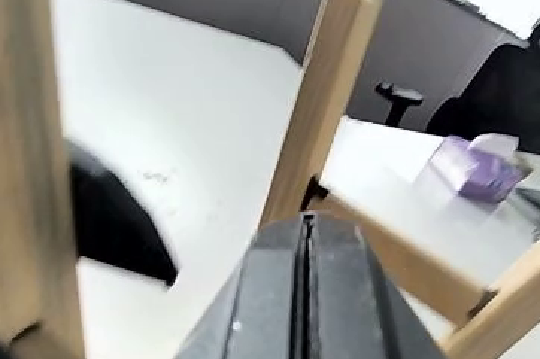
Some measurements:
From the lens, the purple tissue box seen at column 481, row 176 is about 73.7 centimeters away.
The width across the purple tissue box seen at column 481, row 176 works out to 7.6 centimeters.
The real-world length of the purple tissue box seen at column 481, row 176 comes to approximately 14.2 centimeters.
